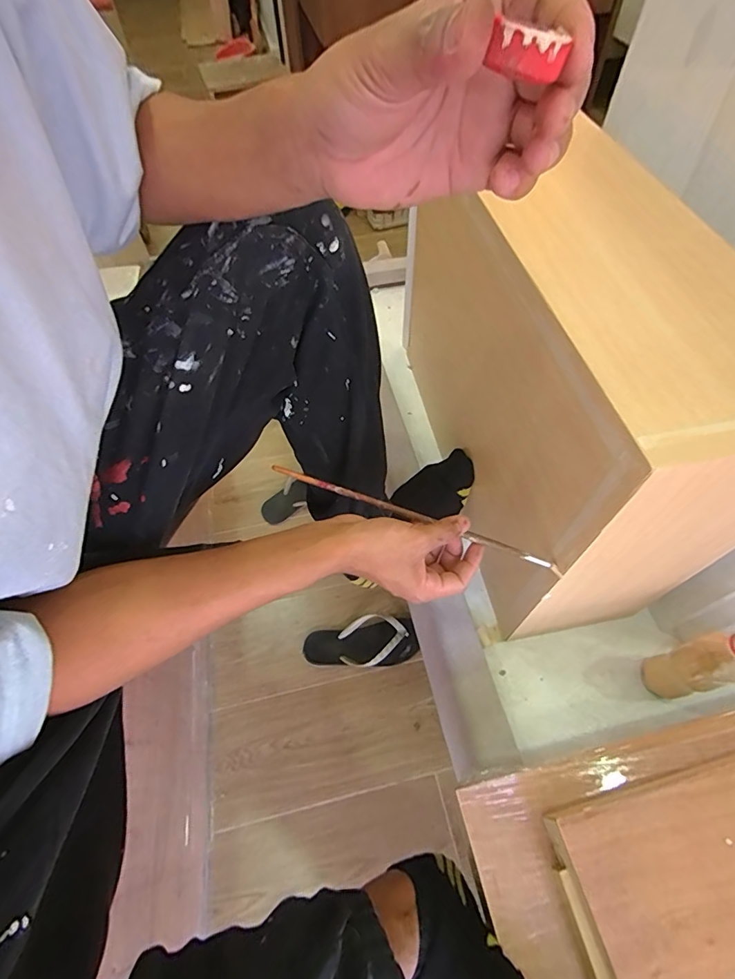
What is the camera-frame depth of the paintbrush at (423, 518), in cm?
43.2
